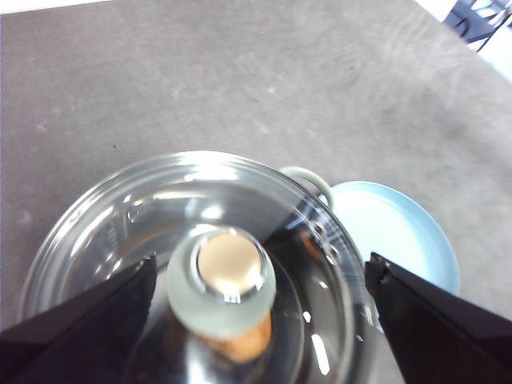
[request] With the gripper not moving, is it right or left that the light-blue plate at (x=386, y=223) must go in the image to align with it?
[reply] left
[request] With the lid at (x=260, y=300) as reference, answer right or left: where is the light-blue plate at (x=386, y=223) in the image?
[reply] right
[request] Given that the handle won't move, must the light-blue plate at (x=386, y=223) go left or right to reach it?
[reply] left
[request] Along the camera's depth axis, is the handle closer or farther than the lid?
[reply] farther
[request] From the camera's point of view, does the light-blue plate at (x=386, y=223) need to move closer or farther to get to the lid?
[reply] closer
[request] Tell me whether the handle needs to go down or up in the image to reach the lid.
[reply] down
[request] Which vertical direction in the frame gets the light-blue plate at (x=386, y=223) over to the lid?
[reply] down
